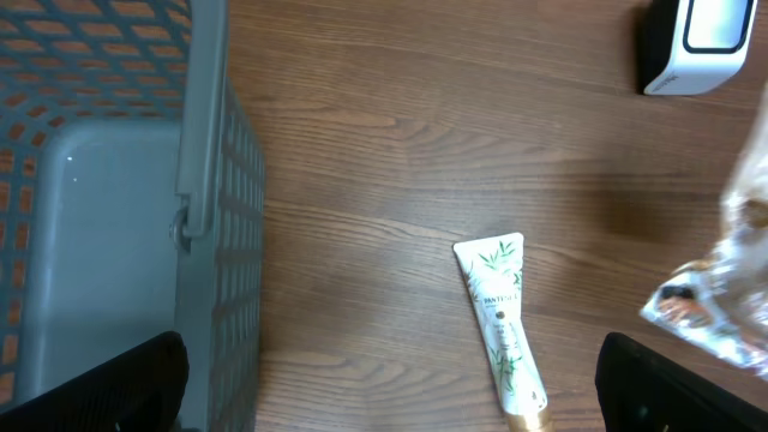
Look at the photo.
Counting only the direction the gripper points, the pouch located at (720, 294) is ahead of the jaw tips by 177 millimeters.
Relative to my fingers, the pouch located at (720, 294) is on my right.
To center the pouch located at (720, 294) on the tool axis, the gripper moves 266 millimeters to the right and 118 millimeters down.
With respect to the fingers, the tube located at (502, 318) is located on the right.
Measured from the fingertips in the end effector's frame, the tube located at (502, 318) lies 126 millimeters to the right, 211 millimeters down and 257 millimeters forward.
